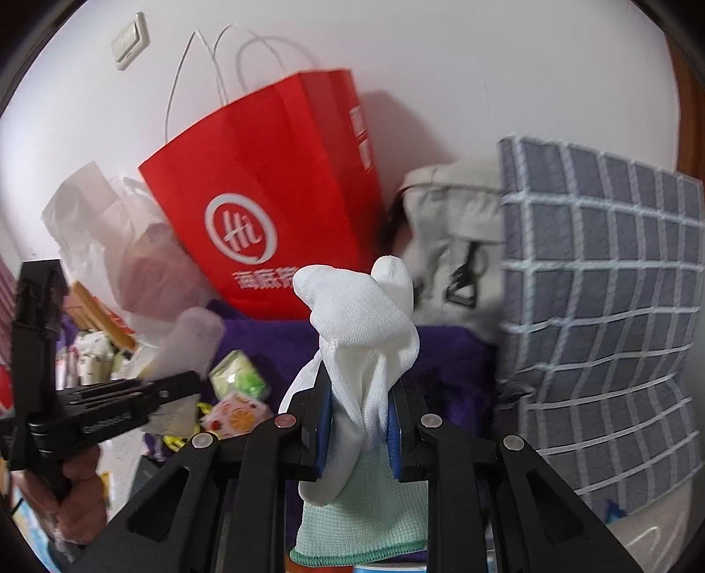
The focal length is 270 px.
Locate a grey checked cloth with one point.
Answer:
(599, 308)

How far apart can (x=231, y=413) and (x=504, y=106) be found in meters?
0.434

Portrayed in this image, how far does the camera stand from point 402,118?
0.814 ft

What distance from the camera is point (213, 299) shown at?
0.363 metres

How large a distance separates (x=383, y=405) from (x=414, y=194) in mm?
181

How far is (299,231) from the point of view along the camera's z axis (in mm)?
234

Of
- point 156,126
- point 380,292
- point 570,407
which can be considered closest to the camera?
point 380,292

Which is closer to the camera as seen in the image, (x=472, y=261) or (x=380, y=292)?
(x=380, y=292)

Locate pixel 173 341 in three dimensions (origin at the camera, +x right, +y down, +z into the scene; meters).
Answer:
(-0.148, 0.033, 0.179)

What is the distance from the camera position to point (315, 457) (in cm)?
6.6

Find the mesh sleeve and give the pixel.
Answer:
(193, 341)

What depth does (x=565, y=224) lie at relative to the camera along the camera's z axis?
5.16 inches

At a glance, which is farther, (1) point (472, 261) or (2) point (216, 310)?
(2) point (216, 310)

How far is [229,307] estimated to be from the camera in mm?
362

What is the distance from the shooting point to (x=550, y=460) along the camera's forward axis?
0.148 metres

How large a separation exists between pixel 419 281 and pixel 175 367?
0.239 m

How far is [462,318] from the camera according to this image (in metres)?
0.243

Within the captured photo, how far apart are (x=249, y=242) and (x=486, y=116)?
0.953ft

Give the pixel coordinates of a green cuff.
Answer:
(363, 525)

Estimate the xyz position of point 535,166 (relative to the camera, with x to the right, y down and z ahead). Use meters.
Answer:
(0.111, -0.084, 0.129)
